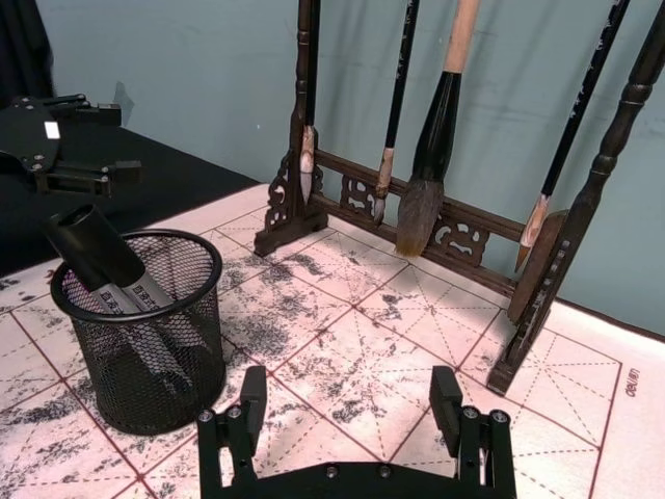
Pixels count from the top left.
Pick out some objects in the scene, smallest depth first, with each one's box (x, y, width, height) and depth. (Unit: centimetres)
black mesh pen holder: [51, 230, 174, 206]; 22.3 cm
calligraphy brush: [514, 0, 116, 272]; 27.2 cm
calligraphy brush: [395, 0, 85, 257]; 30.3 cm
dark wooden brush stand: [255, 0, 410, 395]; 32.1 cm
calligraphy brush: [300, 0, 20, 205]; 37.5 cm
black cloth: [0, 125, 258, 150]; 56.1 cm

